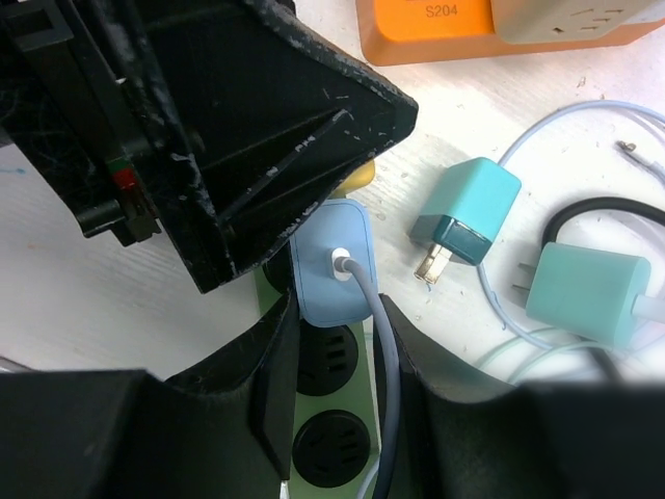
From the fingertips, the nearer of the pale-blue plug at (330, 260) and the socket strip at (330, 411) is the pale-blue plug.
